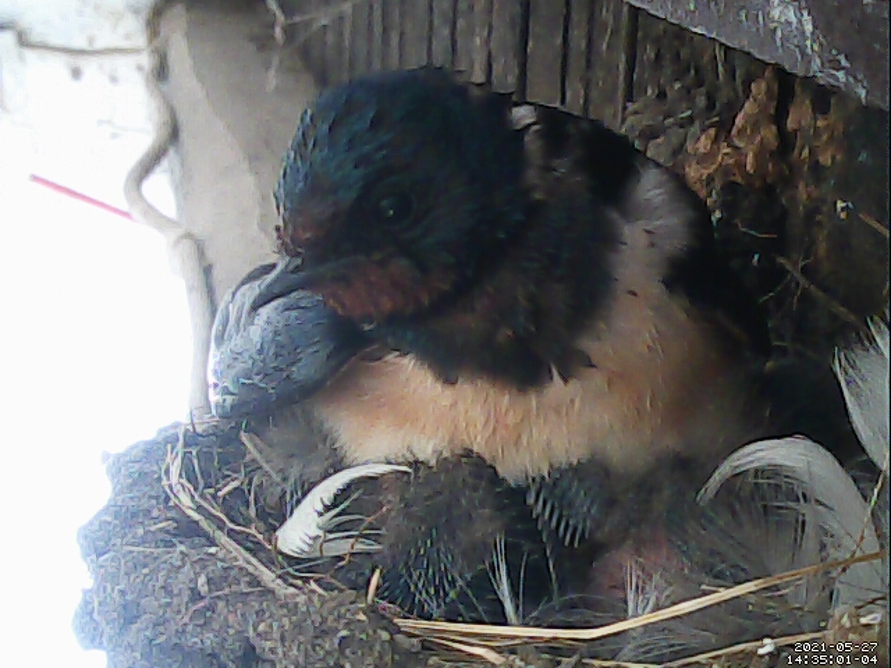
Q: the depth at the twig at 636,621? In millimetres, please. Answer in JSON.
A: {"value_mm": 174}
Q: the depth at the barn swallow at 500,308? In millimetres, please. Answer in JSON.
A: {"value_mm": 183}
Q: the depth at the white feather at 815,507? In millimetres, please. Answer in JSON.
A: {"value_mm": 173}
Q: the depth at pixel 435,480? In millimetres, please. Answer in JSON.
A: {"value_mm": 187}
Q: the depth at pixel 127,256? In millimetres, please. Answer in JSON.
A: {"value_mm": 244}
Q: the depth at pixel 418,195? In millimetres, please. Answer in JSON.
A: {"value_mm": 176}
